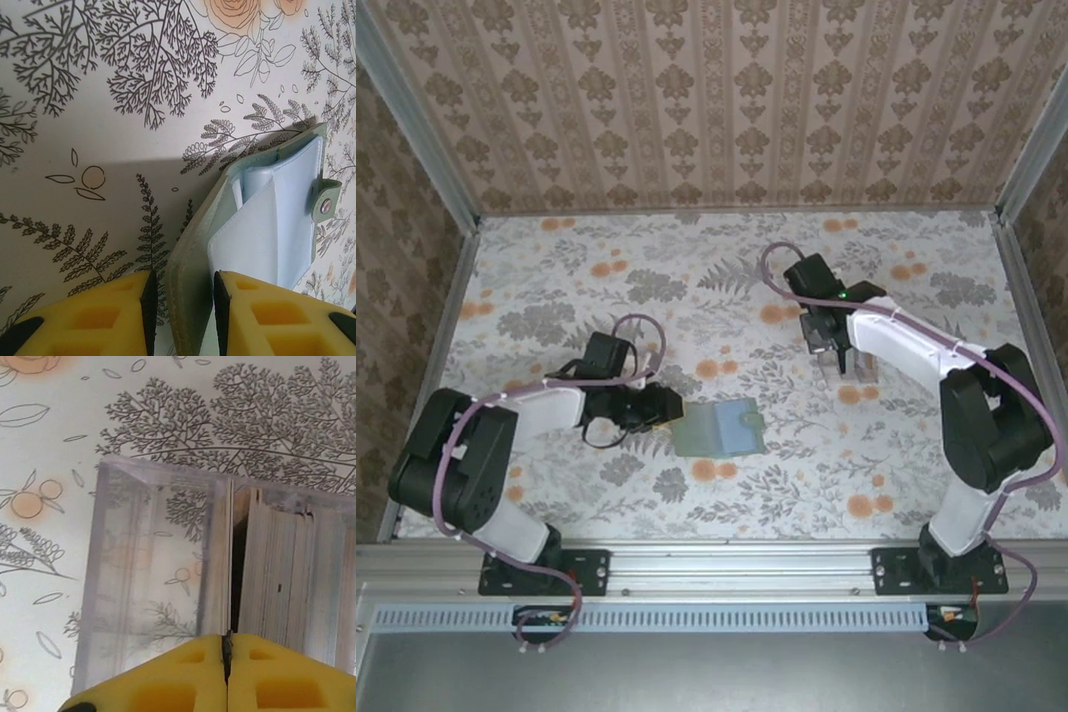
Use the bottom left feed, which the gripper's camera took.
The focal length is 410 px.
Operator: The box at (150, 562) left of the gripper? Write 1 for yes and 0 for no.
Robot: 1
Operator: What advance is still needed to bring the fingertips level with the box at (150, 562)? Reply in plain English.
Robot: About 7.9 centimeters, forward only.
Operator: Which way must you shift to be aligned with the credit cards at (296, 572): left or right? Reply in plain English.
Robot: Right, I think.
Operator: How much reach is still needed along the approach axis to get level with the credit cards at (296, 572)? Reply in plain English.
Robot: I'd say 3.9 centimeters.
